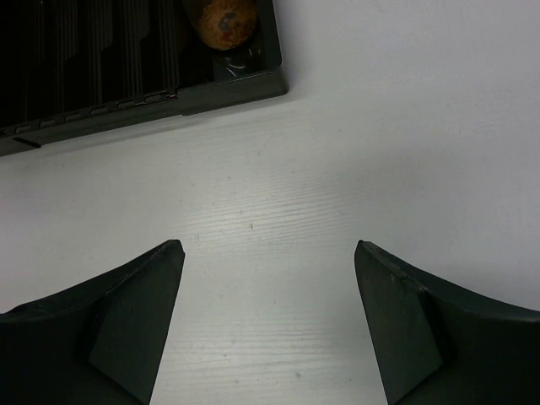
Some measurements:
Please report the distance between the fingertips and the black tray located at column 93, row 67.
31.9cm
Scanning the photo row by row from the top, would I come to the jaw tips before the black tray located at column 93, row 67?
no
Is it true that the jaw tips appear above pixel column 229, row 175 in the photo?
no
